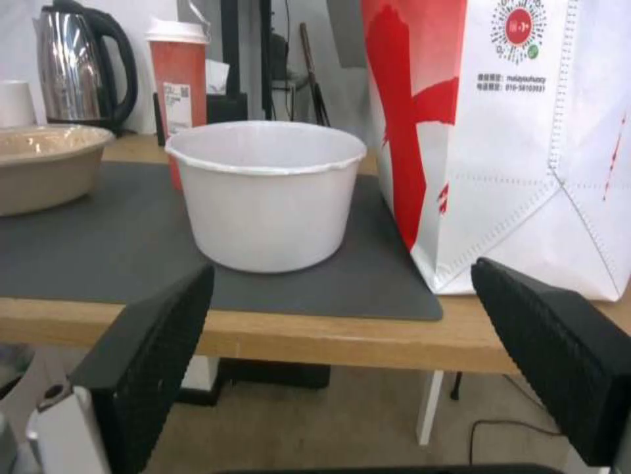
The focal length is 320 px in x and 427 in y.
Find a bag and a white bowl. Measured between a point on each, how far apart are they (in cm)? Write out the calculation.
Bag: at (526, 145), depth ≈ 29.1 cm
White bowl: at (266, 191), depth ≈ 29.7 cm
Offset in the image plane ≈ 24.2 cm
Depth offset = 29.7 − 29.1 = 0.6 cm
Straight-line distance = √(offset in the image plane² + depth offset²) = √(24.2² + 0.6²) = 24.2 cm
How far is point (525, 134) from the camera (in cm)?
28.9
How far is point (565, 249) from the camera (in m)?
0.310
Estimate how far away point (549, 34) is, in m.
0.273
